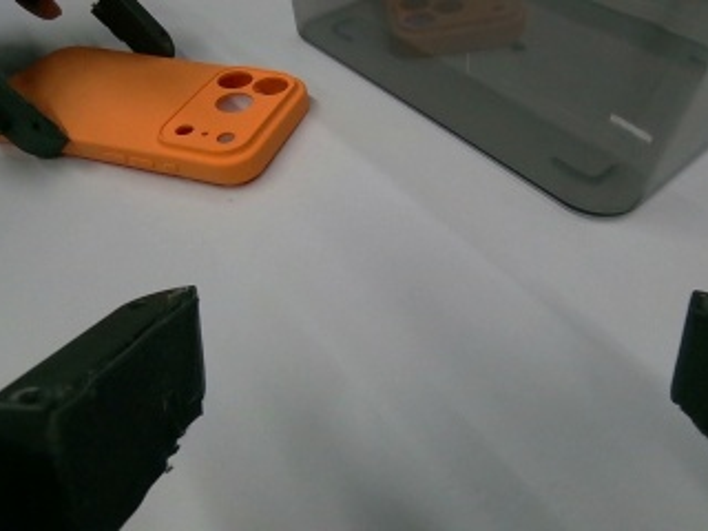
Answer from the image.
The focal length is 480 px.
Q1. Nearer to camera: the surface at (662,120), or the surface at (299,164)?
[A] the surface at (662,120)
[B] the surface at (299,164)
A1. [A] the surface at (662,120)

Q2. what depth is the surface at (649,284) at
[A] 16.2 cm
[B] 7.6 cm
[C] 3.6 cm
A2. [A] 16.2 cm

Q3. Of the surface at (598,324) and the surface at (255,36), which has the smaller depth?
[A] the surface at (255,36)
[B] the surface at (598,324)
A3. [B] the surface at (598,324)

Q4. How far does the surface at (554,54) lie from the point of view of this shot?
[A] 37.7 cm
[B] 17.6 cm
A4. [B] 17.6 cm

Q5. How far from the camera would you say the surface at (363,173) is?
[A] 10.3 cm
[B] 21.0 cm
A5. [B] 21.0 cm

